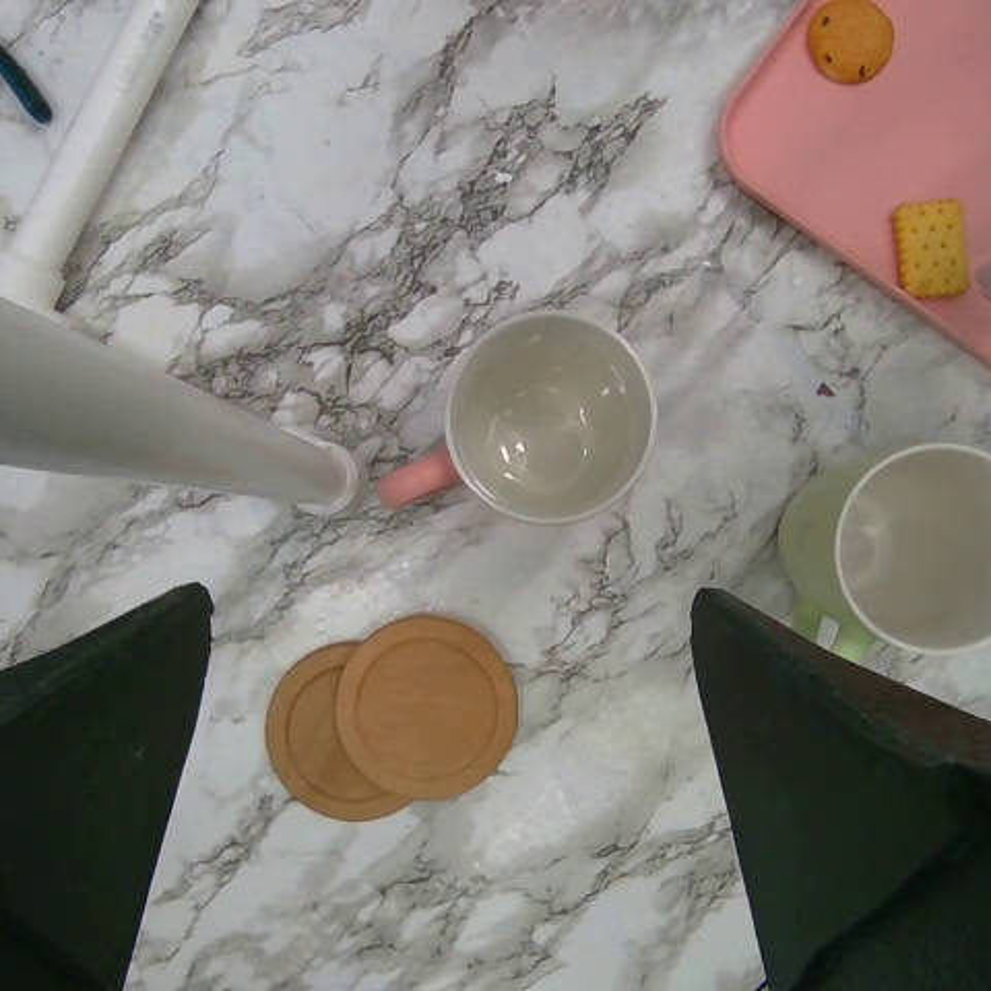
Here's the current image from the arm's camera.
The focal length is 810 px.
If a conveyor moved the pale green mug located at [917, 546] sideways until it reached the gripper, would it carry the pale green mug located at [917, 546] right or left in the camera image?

Left.

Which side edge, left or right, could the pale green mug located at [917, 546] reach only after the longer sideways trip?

Left.

